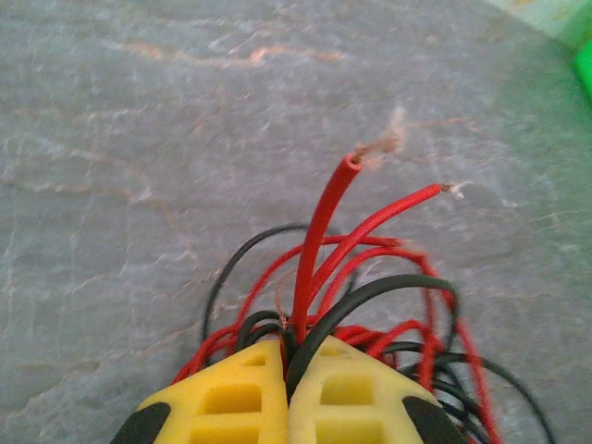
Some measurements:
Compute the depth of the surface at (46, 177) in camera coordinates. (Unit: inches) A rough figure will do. approximately 7in
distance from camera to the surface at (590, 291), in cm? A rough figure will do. approximately 30cm
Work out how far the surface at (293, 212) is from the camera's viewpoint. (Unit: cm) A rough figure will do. approximately 22cm
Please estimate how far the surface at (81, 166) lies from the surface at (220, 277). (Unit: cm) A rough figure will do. approximately 9cm
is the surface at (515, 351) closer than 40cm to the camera yep
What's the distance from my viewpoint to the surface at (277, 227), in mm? approximately 207mm
